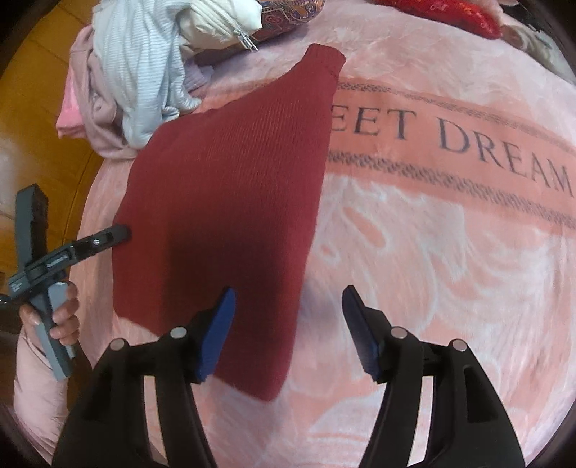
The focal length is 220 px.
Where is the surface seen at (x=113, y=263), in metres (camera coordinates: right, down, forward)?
(-0.225, 0.035, 0.216)

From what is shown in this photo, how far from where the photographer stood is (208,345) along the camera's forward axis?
77 millimetres

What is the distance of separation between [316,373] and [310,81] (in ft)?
0.866

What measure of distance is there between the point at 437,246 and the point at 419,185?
5.4cm

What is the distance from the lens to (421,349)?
6.3 cm

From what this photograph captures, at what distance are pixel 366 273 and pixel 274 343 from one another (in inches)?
3.47

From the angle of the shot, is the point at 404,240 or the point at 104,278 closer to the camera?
the point at 404,240

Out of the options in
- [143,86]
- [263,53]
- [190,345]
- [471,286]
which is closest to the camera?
[190,345]

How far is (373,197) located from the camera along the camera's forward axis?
17.6cm

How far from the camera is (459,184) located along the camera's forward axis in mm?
147

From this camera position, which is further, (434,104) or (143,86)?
(143,86)

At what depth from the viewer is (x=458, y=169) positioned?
0.489 ft

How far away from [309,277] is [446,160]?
16.6cm

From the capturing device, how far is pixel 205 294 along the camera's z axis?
16.8cm

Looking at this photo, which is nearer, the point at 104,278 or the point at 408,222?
the point at 408,222

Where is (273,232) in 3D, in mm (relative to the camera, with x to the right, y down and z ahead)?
(-11, -3, 153)

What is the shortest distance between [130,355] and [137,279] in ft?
0.580

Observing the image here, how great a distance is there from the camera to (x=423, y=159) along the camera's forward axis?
16.5 cm

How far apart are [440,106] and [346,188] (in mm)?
153

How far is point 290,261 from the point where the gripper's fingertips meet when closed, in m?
0.030

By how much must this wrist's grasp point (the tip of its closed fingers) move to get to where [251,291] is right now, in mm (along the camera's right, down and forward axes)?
(-28, 3, 23)

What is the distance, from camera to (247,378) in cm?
14.5

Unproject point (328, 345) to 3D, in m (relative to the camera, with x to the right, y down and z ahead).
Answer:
(0.032, 0.089, 0.162)

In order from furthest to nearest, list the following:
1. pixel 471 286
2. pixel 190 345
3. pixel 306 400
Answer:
pixel 306 400 → pixel 471 286 → pixel 190 345

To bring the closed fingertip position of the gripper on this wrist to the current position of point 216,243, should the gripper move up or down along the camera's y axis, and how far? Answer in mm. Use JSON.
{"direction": "up", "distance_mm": 31}

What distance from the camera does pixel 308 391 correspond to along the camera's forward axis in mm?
155

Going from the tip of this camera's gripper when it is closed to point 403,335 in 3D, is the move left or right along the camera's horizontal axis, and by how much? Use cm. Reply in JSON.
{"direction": "right", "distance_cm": 4.4}
